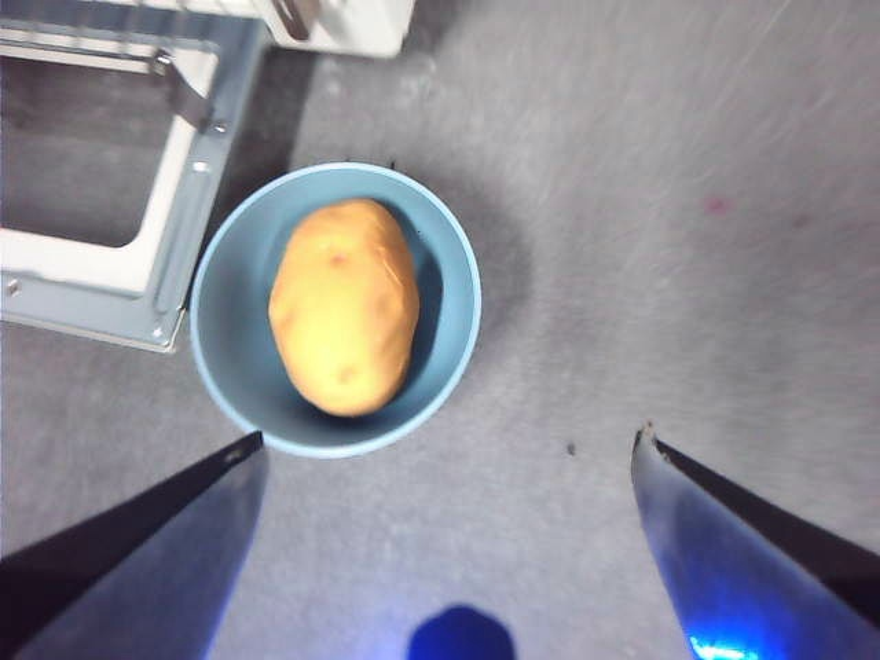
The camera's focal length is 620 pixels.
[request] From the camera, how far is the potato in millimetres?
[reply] 252 mm.
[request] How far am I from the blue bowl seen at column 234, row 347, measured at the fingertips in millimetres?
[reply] 169 mm.
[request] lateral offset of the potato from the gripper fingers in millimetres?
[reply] 43 mm to the left.
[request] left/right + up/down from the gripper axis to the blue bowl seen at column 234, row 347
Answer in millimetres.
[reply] 95 mm to the left, 34 mm down.
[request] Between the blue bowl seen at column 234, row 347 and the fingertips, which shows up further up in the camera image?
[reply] The blue bowl seen at column 234, row 347.
